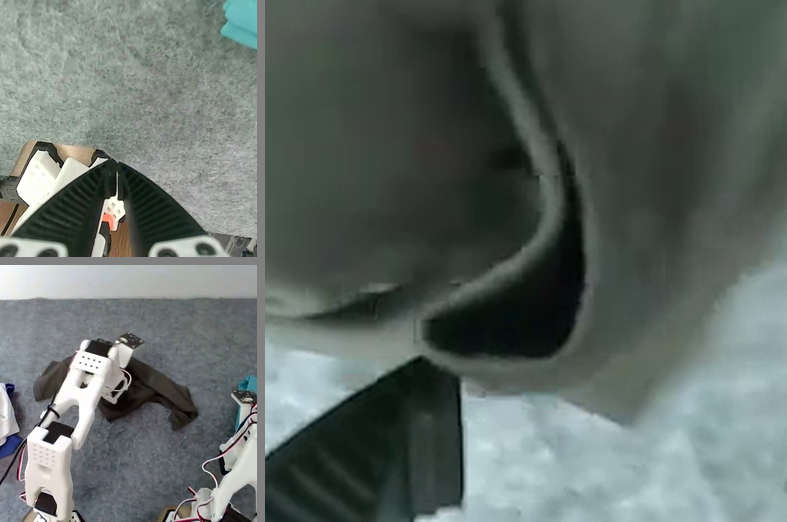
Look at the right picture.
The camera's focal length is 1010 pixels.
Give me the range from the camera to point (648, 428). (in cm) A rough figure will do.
The camera is 17 cm from point (648, 428).

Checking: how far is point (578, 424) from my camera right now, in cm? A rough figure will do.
I'd estimate 17 cm.

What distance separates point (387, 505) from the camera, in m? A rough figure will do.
0.11 m, roughly.

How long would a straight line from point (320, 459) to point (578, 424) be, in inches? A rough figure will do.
Estimated: 3 in.

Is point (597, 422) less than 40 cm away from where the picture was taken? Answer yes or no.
Yes.

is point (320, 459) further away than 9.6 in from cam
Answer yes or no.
No.

